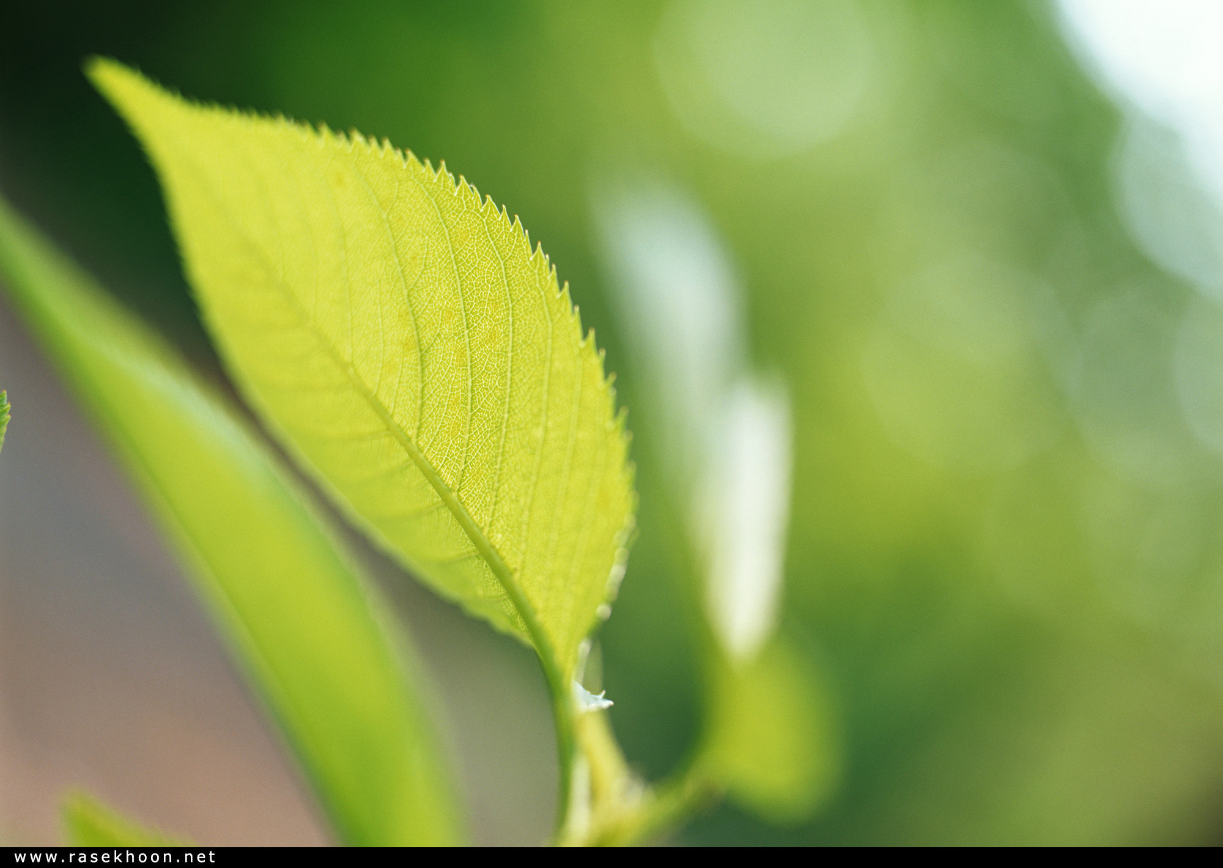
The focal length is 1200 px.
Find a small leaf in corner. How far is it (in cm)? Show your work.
Position in the image: (107, 826)
Opposite edges: (61, 813), (188, 845)
Span in pixels = sqrt((188 - 61)^2 + (845 - 813)^2) = 131 px
True span ≈ 1.1 cm
Depth = focal length * true span / span in pixels = 1200 * 1.1 / 131 = 10.1 cm
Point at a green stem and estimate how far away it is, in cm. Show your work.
Position in the image: (561, 742)
Opposite edges: (554, 666), (559, 837)
Span in pixels = sqrt((559 - 554)^2 + (837 - 666)^2) = 171 px
True span ≈ 1.4 cm
Depth = focal length * true span / span in pixels = 1200 * 1.4 / 171 = 9.8 cm
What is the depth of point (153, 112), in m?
0.10
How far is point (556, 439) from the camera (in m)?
0.10
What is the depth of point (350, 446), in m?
0.10
